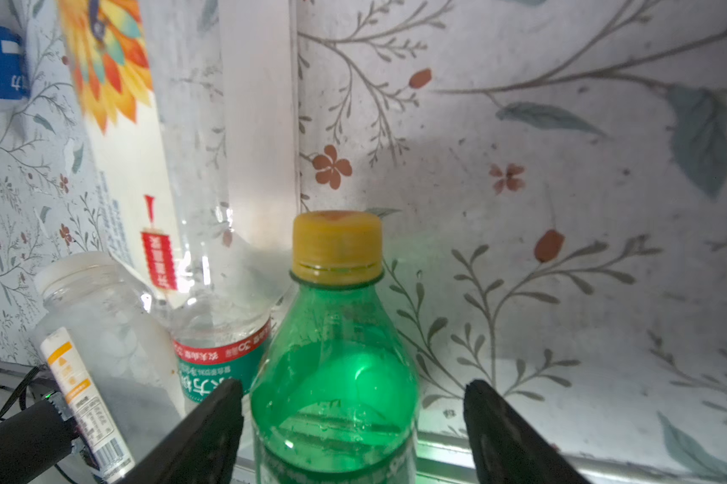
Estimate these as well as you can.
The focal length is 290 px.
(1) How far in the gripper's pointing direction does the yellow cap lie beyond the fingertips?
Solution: Roughly 1.2 centimeters ahead of the tips.
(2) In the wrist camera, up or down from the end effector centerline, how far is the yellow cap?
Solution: Moving 4.8 centimeters up aligns it.
